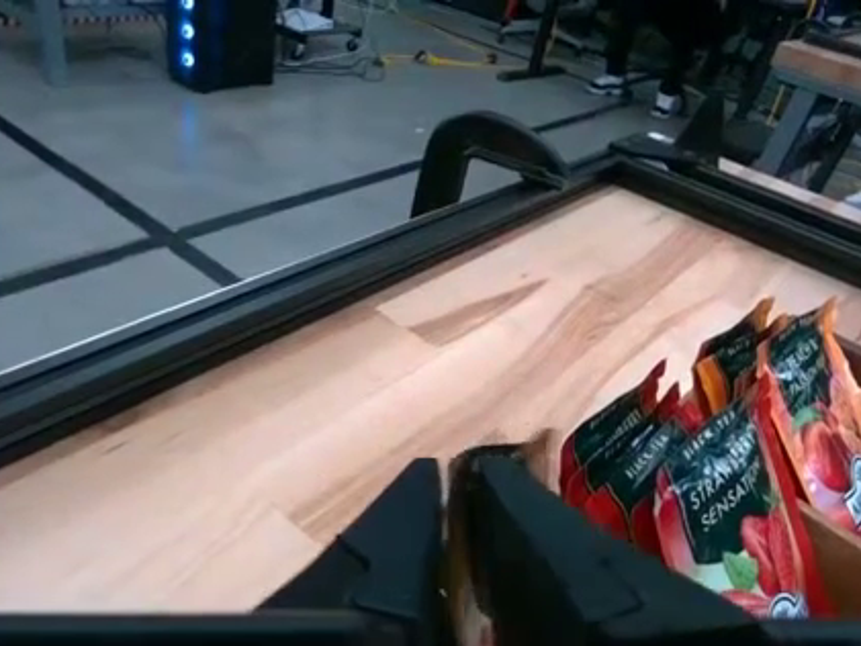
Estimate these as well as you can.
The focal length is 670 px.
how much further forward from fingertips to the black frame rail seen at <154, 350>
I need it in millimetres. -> 129
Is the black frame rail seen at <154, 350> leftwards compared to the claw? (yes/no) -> Yes.
